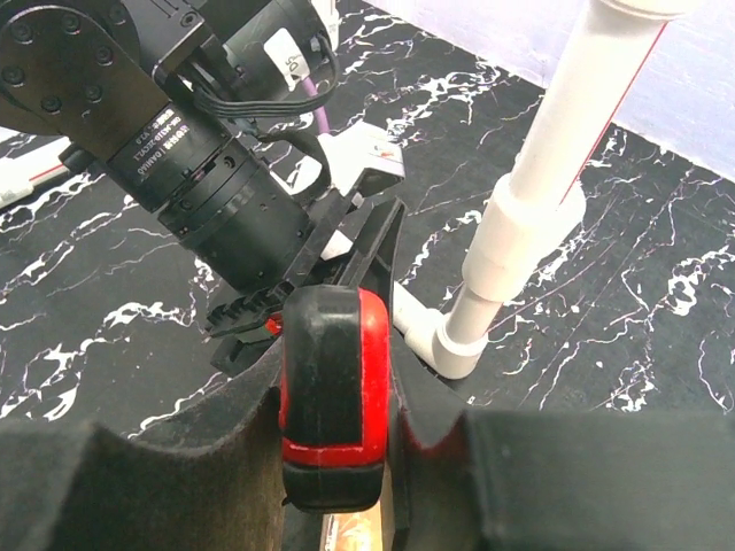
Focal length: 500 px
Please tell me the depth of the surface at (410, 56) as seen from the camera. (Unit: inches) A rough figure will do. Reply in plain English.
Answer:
The camera is separated from the surface at (410, 56) by 24 in.
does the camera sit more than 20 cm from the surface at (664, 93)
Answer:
yes
